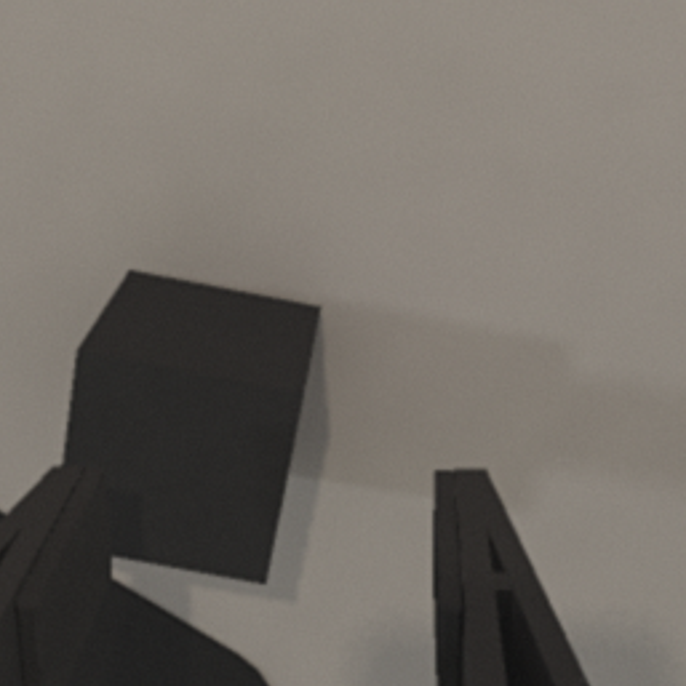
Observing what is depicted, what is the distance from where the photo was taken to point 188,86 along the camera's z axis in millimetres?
173

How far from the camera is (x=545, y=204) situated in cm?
17.7

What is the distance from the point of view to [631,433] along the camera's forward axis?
191 mm

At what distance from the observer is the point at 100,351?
0.159 meters

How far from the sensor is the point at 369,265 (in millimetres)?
182

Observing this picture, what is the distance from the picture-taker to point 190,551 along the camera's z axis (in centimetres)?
16.9

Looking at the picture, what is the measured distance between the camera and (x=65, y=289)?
7.36 inches

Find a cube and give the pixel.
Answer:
(193, 420)
